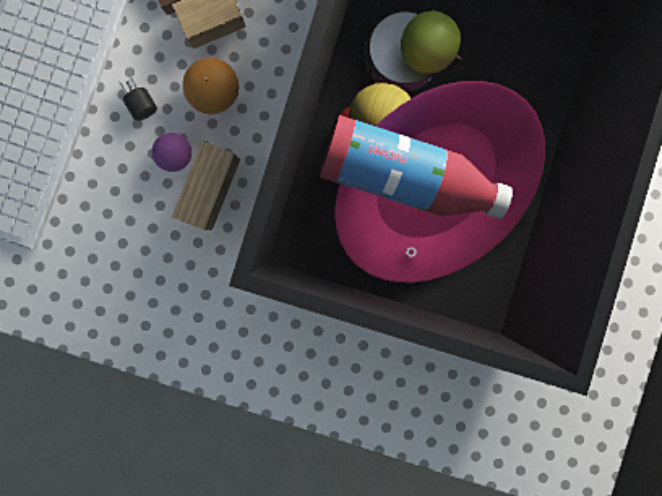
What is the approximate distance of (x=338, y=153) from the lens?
1.814ft

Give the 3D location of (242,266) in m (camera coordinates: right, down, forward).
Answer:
(-0.070, 0.014, 0.534)

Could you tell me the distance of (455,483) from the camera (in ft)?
4.721

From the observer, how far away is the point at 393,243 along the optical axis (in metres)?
0.709

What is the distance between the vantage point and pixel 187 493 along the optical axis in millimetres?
1424

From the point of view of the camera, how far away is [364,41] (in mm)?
747

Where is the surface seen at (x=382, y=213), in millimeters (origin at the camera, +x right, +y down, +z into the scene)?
(52, -36, 683)

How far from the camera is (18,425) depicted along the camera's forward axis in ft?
4.629

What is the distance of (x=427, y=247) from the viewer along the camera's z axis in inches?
28.71

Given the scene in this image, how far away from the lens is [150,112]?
2.394ft

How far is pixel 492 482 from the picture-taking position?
0.768 meters
